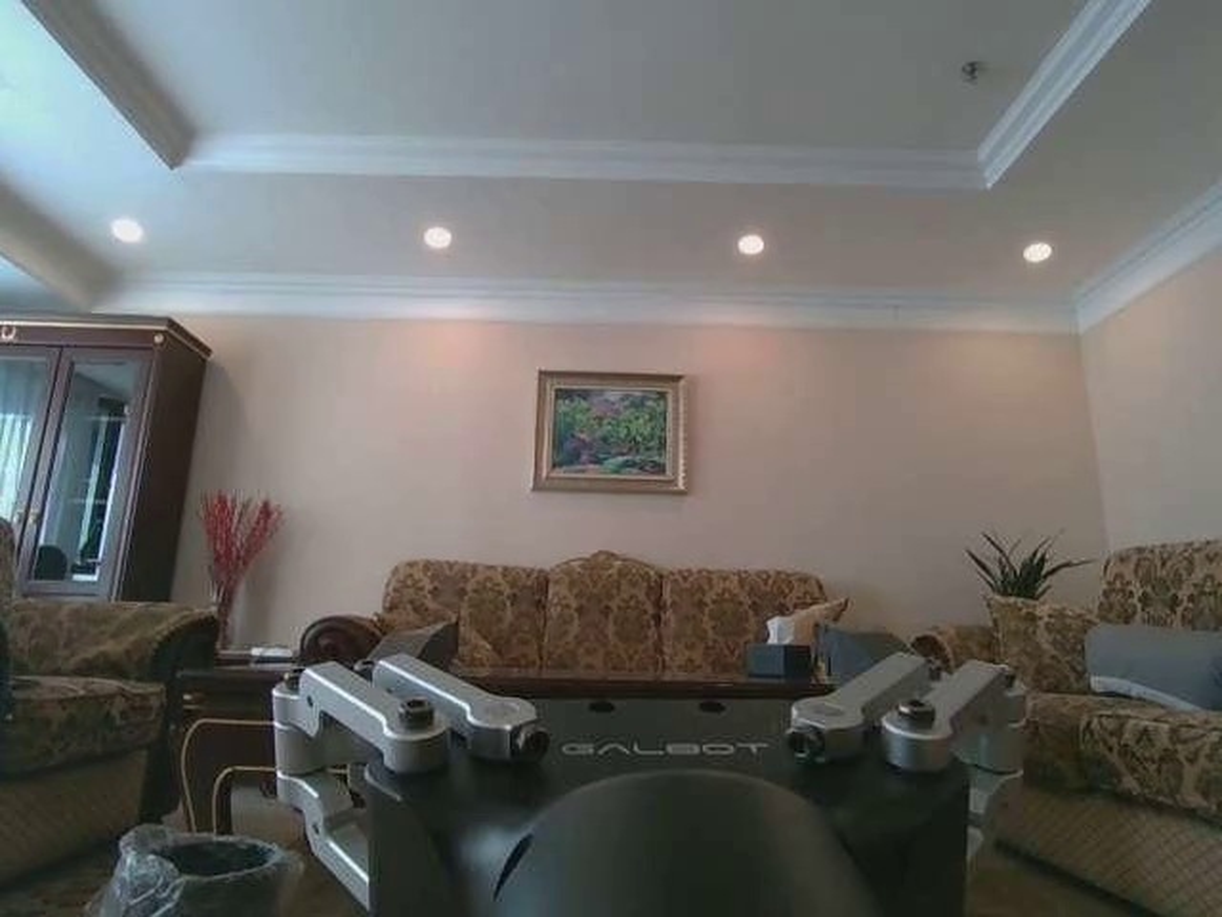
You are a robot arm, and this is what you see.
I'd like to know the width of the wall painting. 0.77 m, roughly.
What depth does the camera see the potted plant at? Close to 3.40 m.
